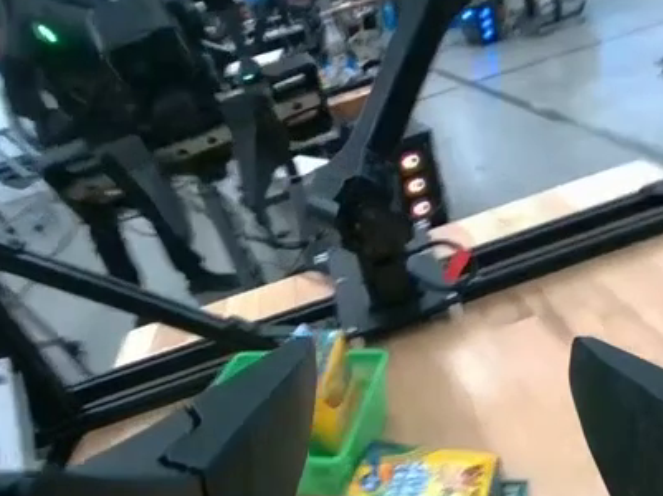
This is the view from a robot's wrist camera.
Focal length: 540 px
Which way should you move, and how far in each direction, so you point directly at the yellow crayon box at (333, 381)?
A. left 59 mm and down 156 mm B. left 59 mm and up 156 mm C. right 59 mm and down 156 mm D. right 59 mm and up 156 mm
A
